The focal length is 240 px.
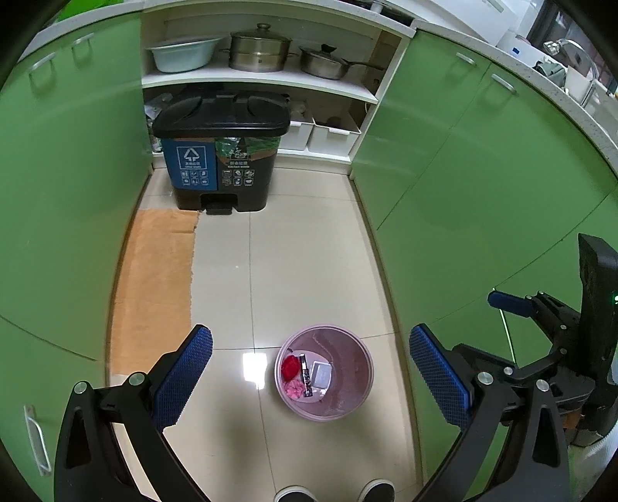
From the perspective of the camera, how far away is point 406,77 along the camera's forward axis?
58.2 centimetres

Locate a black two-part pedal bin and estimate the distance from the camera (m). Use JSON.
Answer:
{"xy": [222, 151], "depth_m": 0.591}

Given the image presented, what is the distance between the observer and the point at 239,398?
548mm

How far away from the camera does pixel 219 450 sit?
0.455 m

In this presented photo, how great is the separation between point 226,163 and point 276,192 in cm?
32.9

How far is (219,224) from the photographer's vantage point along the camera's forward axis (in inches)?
31.59

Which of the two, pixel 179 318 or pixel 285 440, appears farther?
pixel 179 318

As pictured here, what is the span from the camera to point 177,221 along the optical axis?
2.503 feet

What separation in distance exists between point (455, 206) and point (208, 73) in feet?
3.028

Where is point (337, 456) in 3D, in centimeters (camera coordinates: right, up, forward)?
(7.4, -55.8, 51.2)

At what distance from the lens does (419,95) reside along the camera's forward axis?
54.8 centimetres

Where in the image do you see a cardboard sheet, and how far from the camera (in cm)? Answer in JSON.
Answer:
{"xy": [155, 286], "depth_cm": 63.1}

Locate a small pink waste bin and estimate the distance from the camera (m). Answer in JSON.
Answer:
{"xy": [363, 382], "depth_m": 0.477}

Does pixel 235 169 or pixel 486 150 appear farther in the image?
pixel 235 169

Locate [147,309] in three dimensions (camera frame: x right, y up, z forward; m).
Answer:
(-0.501, -0.144, 0.590)

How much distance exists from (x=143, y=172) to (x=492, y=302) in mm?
1111

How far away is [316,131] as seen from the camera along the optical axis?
2.934 feet

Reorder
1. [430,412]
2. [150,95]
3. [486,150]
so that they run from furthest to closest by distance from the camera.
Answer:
[150,95]
[430,412]
[486,150]

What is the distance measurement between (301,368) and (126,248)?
718 millimetres

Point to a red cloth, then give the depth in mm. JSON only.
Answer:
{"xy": [291, 366], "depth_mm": 574}

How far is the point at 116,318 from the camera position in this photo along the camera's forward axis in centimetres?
53.8
